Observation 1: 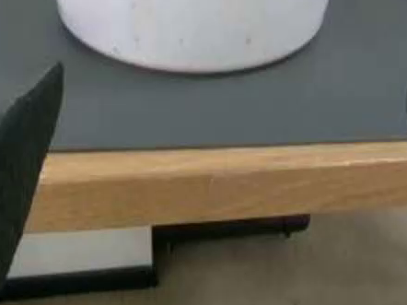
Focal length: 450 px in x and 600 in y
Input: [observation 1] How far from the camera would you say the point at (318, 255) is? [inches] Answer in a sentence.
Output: Seen from the camera, the point at (318, 255) lies at a depth of 50.9 in.
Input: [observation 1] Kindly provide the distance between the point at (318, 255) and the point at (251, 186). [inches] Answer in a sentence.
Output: The direct distance between the point at (318, 255) and the point at (251, 186) works out to 44.4 in.
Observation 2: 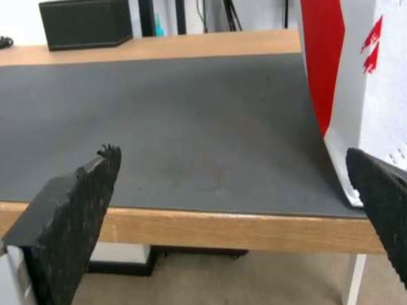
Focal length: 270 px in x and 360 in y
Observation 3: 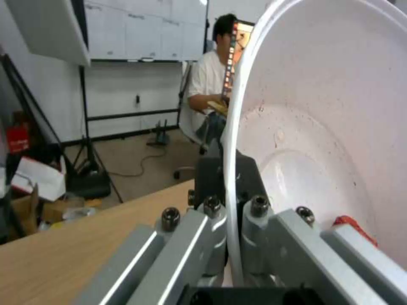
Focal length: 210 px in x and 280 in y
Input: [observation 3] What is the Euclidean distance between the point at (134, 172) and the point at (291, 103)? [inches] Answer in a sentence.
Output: In the real scene, the point at (134, 172) and the point at (291, 103) are separated by 92.4 in, point to point.
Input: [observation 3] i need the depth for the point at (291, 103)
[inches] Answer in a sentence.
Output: The point at (291, 103) sits 8.6 in from the camera.
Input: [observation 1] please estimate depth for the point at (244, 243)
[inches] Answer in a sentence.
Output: The point at (244, 243) appears at a camera distance of 51.3 in.
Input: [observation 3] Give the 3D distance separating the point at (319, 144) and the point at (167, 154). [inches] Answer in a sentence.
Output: Taking depth into account, the point at (319, 144) and the point at (167, 154) are 105.9 in apart.
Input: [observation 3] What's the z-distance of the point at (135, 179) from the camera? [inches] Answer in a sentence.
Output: The point at (135, 179) has a depth from the camera of 90.2 in.
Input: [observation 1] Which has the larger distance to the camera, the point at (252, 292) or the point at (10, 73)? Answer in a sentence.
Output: Comparing the point at (10, 73) and the point at (252, 292), the more distant object is the point at (252, 292).
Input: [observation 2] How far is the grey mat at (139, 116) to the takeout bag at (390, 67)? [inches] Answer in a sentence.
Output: The Euclidean distance from the grey mat at (139, 116) to the takeout bag at (390, 67) measures 11.4 in.
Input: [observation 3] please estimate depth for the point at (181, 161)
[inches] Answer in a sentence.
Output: The picture puts the point at (181, 161) at a depth of 108.8 in.
